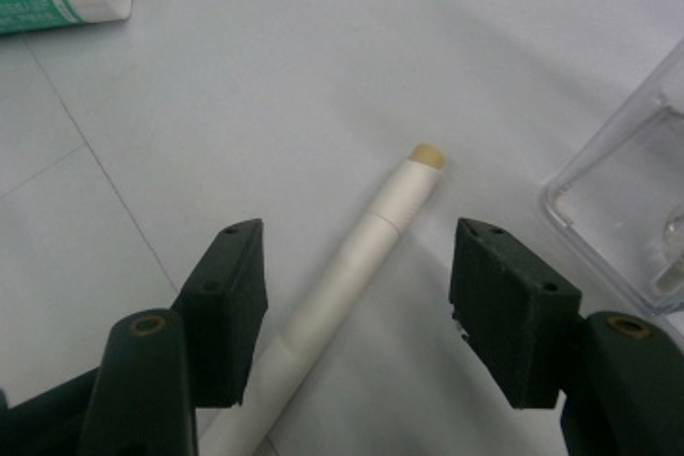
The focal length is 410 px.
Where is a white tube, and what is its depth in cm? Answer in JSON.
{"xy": [238, 432], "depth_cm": 9.9}
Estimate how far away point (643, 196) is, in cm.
12.0
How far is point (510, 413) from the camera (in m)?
0.105
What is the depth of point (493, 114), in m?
0.136
